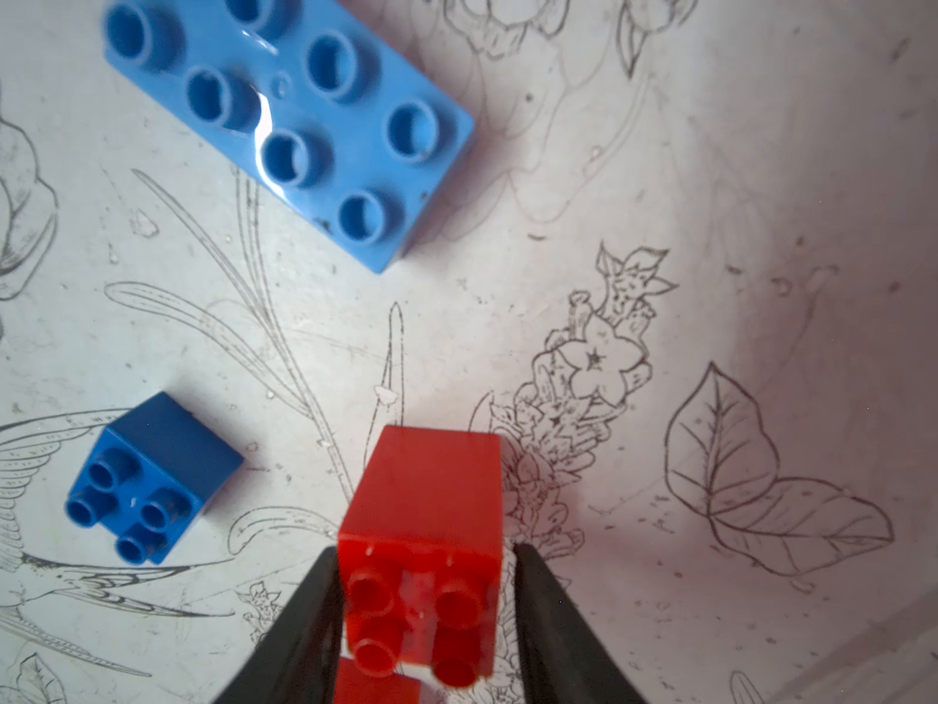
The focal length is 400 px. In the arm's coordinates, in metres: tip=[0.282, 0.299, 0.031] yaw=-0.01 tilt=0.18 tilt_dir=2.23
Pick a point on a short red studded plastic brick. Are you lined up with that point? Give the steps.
Short red studded plastic brick: at (422, 537)
Spot straight below the gripper: (429, 571)
Gap right in the picture ~ 0.000 m
Gap up in the picture ~ 0.020 m
Picture right, in the arm's axes = (cos(yaw), sin(yaw)) = (cos(-0.01), sin(-0.01)) = (1.000, -0.010)
Picture up, in the arm's axes = (-sin(yaw), cos(yaw)) = (0.010, 1.000)
Move = gap right * picture right + gap up * picture up = 0.000 * (1.000, -0.010) + 0.020 * (0.010, 1.000) = (0.000, 0.020) m
Target = tip + move = (0.282, 0.299) + (0.000, 0.020) = (0.282, 0.319) m
Distance to move = sqrt(0.000**2 + 0.020**2) = 0.02000 m
Lined up (within 0.02 m)? 0.02000 >= 0.02, so no
